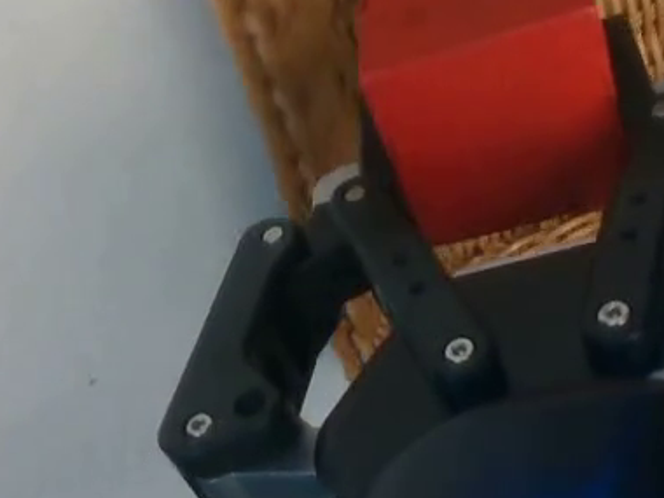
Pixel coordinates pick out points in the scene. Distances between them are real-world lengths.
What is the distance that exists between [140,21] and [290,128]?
7.4 cm

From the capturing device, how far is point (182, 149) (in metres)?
0.385

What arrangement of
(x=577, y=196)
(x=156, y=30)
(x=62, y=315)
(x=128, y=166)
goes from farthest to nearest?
(x=62, y=315), (x=128, y=166), (x=156, y=30), (x=577, y=196)

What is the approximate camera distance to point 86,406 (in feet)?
1.464

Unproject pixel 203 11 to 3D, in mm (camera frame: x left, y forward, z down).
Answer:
(43, 357, -79)

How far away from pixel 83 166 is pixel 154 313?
7.2cm

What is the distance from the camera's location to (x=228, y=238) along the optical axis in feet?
1.349

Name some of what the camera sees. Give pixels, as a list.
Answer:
- cube [484, 100]

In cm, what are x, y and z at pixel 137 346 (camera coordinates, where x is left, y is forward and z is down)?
(7.9, 43.3, 4.0)

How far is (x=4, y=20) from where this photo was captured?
347 millimetres

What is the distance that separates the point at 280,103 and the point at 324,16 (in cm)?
4.5

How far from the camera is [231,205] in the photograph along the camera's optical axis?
0.403 m

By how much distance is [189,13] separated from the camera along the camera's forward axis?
0.357 meters

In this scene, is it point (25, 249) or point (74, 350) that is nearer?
point (25, 249)

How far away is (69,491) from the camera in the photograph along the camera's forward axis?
1.550ft

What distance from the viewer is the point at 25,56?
0.355 m

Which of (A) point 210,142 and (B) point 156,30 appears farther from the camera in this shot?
(A) point 210,142
